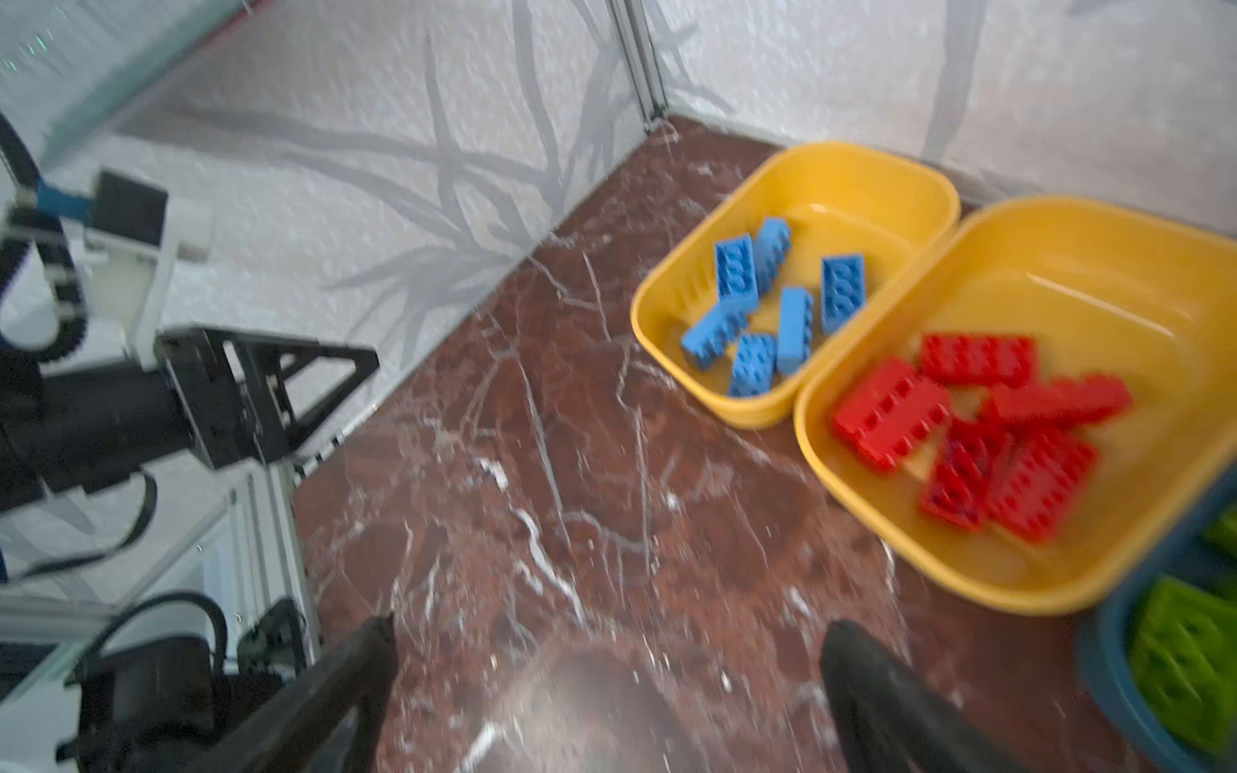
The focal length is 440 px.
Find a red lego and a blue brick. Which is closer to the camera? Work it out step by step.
Red lego: at (960, 358), depth ~ 30.6 cm
Blue brick: at (844, 291), depth ~ 36.7 cm
Depths: 30.6 < 36.7
Closer: red lego
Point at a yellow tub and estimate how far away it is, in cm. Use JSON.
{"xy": [1097, 277], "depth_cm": 29.7}
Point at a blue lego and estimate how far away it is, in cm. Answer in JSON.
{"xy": [796, 320], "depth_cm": 35.7}
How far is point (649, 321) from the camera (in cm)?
40.4
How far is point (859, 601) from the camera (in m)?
0.288
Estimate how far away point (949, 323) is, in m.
0.337
